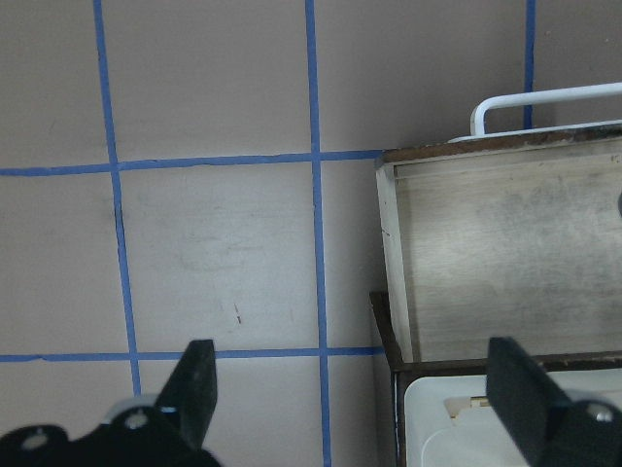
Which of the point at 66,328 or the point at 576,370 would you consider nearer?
the point at 576,370

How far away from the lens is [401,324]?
0.392m

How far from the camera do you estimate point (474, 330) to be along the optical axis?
16.18 inches

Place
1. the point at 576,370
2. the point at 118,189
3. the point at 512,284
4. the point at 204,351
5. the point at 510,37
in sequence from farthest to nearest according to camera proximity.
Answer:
the point at 118,189 → the point at 510,37 → the point at 512,284 → the point at 576,370 → the point at 204,351

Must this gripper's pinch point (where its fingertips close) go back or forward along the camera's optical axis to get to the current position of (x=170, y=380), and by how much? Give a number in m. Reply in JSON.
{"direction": "back", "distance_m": 0.042}

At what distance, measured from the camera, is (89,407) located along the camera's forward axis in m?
0.575

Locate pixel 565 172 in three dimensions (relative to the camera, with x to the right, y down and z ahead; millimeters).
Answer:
(216, -52, 399)

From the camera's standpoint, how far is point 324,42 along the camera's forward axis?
0.502m

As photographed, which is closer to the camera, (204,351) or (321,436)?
(204,351)

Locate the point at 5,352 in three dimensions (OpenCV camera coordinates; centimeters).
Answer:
(-39.5, 15.2, 57.0)

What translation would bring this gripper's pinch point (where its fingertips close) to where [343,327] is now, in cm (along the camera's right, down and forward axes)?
(1.8, 7.6, 38.9)

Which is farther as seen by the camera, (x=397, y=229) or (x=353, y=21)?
(x=353, y=21)

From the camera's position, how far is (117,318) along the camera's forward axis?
0.557 meters

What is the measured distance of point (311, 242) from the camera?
1.755 ft

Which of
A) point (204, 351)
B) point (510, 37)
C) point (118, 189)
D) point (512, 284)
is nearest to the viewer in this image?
point (204, 351)

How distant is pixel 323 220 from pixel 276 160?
3.46 inches

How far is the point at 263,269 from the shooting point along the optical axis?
1.777ft

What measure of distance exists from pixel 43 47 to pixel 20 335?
34.8 centimetres

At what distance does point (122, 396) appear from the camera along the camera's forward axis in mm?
572

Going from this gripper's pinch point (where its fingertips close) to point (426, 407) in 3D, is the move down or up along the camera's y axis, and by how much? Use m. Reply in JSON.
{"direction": "down", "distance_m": 0.074}

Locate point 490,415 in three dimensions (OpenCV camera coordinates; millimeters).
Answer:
(104, 112, 275)

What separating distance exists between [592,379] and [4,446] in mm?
354

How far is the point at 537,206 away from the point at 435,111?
0.168 metres

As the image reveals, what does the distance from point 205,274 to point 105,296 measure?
0.128 metres

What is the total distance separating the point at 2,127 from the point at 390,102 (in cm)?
45.1

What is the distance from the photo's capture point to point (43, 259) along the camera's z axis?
55.0cm

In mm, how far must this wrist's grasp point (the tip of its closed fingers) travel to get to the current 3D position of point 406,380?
191
